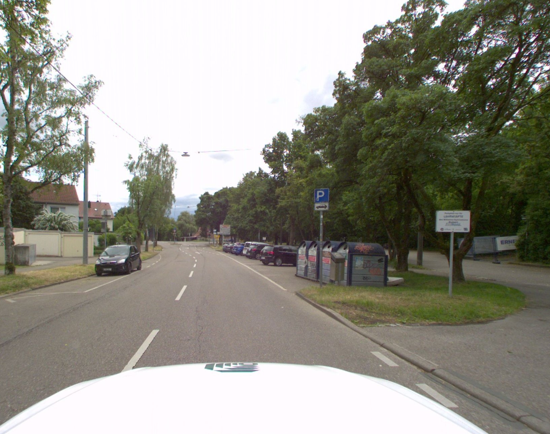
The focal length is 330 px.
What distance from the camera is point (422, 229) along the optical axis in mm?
11344

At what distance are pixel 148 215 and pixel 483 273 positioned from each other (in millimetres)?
30717

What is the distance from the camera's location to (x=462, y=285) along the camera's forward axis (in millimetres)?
11259

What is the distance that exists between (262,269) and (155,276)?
612 centimetres

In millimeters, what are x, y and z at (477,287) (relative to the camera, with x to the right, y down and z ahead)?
(5867, 2114, 10564)

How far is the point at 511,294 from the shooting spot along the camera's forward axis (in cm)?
929

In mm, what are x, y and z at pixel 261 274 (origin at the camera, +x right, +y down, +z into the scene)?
(-770, 2720, 15345)

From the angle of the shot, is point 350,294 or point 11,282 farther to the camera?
point 11,282

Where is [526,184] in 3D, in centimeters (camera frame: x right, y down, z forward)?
(1697, -210, 2568)

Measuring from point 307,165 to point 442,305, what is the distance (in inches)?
475

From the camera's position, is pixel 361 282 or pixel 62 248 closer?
pixel 361 282

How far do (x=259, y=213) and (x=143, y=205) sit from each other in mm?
19268

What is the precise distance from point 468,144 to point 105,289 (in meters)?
12.3

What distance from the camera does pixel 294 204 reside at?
29.0 meters

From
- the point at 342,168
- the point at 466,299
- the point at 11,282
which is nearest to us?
the point at 466,299

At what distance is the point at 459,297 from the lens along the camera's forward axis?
8427mm

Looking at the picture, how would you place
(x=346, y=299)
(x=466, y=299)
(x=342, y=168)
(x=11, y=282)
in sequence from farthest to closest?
(x=342, y=168) > (x=11, y=282) > (x=466, y=299) > (x=346, y=299)

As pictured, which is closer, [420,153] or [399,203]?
[420,153]

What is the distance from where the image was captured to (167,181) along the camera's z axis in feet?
135

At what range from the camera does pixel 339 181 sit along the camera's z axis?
1798 centimetres

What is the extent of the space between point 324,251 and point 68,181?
1193cm

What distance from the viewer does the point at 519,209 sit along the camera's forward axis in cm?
3788

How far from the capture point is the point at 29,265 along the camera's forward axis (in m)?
18.4
